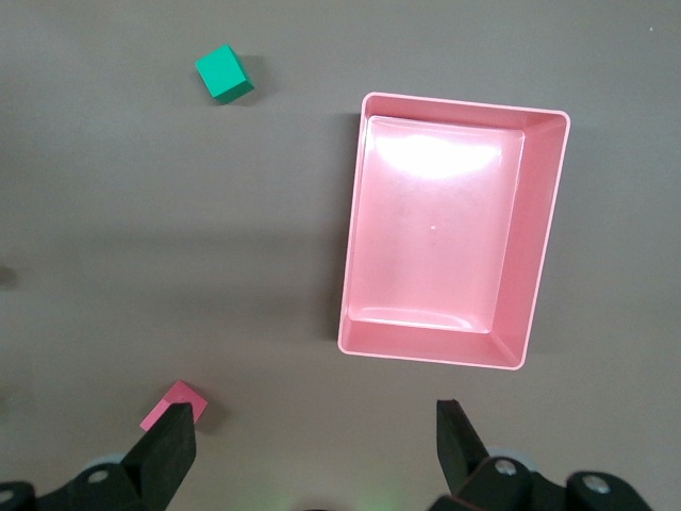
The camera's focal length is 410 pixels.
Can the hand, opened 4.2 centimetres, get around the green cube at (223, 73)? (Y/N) N
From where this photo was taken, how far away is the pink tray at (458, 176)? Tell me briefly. From the viewpoint of this photo, the pink tray at (458, 176) is 58.2 centimetres away.
